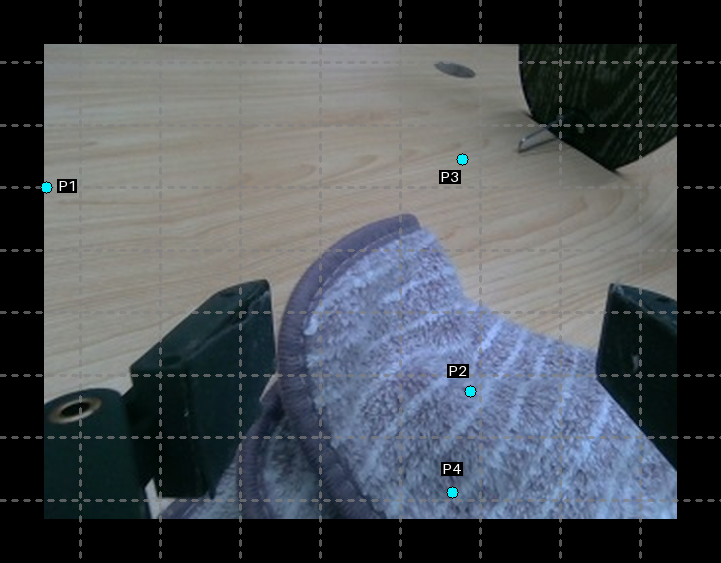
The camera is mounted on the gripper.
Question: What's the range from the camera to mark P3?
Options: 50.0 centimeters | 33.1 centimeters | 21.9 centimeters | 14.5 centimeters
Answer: 33.1 centimeters

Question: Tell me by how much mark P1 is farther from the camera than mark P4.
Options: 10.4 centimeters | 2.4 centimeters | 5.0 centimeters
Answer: 10.4 centimeters

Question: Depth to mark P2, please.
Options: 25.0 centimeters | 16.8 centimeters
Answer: 16.8 centimeters

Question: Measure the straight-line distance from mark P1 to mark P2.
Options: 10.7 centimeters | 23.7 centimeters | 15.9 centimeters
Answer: 23.7 centimeters

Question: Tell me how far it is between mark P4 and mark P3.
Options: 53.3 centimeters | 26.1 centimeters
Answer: 26.1 centimeters

